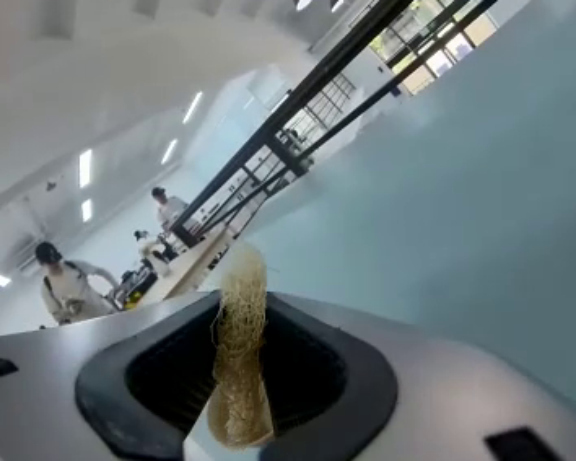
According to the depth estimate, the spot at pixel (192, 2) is 2.8 meters from the camera.
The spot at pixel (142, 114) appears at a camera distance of 2.2 meters.
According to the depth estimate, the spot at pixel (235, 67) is 3.6 meters from the camera.
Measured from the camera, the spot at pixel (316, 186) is 0.7 meters away.
